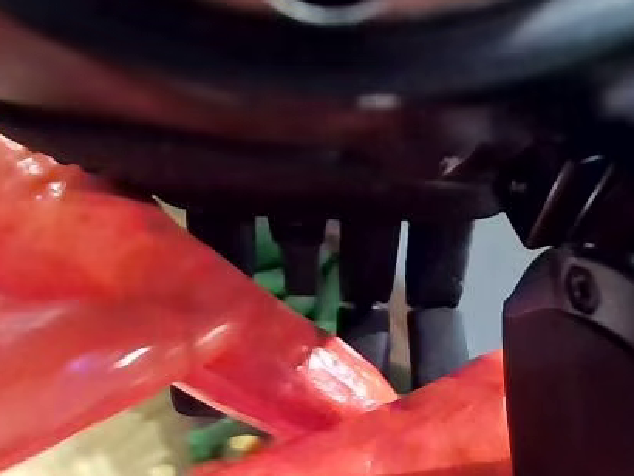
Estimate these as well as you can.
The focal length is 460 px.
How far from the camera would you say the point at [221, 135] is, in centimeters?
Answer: 6.0 centimeters
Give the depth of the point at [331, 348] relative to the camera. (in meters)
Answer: 0.100 meters
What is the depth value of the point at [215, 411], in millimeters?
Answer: 97 millimeters
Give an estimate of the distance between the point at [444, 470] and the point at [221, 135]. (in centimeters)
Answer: 6.3 centimeters
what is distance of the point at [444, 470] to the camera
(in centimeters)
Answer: 7.3 centimeters
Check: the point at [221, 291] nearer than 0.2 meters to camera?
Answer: Yes
